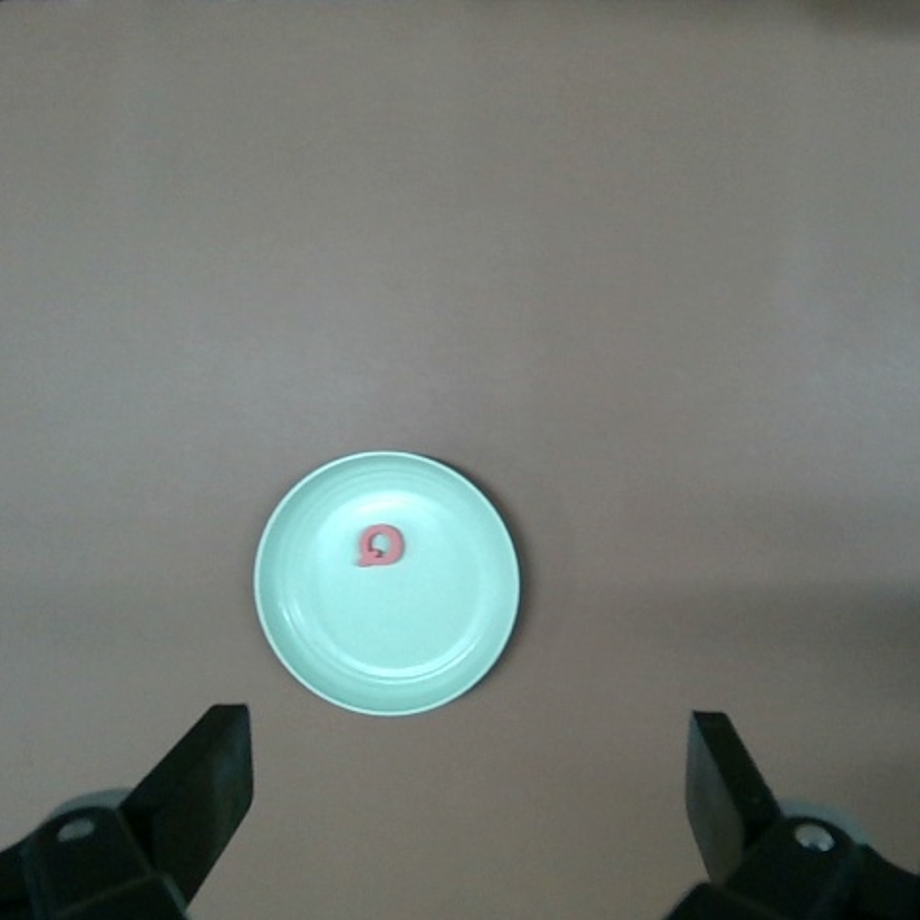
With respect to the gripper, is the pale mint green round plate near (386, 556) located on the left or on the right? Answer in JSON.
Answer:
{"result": "left"}
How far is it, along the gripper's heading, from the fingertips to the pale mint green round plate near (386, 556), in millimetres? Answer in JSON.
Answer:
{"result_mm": 404}
